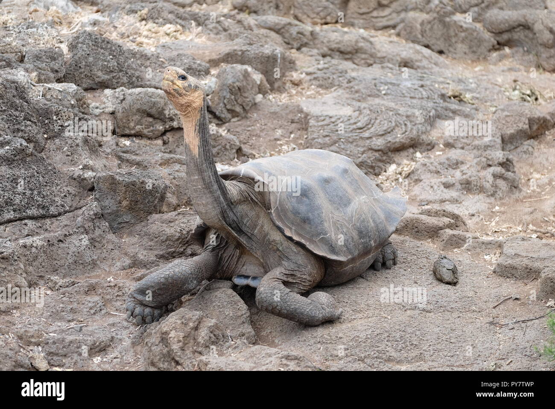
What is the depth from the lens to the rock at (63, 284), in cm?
444.5
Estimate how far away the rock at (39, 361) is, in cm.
358.4
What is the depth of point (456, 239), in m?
5.410
